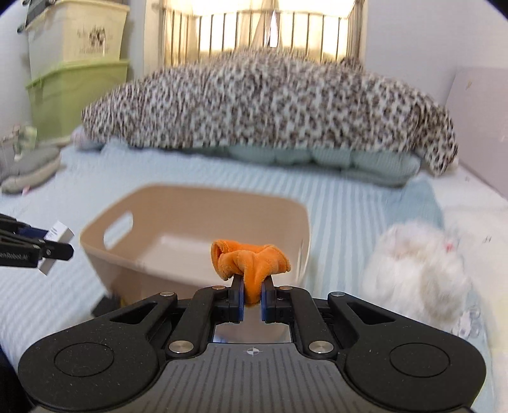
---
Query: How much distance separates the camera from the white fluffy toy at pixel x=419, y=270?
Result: It's 0.255 metres away.
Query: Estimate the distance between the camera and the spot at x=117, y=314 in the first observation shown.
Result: Maybe 0.071 metres.
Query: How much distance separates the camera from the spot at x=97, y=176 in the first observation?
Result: The depth is 0.673 metres.
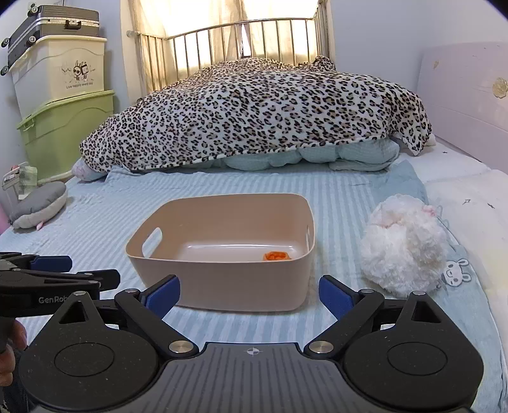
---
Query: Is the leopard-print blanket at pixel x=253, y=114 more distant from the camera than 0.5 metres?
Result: yes
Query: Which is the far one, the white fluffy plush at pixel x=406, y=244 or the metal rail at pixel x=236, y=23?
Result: It would be the metal rail.
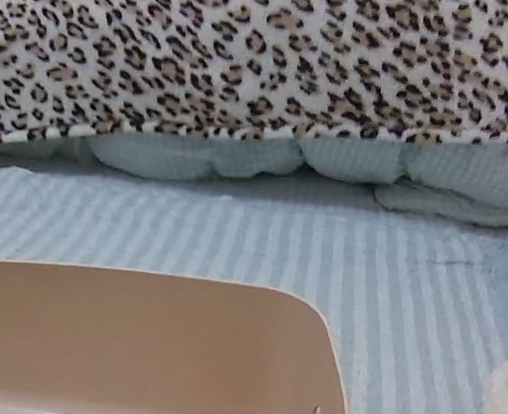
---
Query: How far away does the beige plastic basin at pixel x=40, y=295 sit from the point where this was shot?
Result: The beige plastic basin at pixel x=40, y=295 sits about 0.344 metres away.
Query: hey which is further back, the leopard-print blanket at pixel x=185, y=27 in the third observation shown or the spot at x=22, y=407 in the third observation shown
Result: The leopard-print blanket at pixel x=185, y=27 in the third observation shown, I'd say.
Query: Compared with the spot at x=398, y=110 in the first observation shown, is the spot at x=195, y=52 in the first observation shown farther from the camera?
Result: yes
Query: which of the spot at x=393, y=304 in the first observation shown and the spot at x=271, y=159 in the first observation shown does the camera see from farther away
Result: the spot at x=271, y=159 in the first observation shown
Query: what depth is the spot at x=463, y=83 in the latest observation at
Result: Its depth is about 0.667 metres.
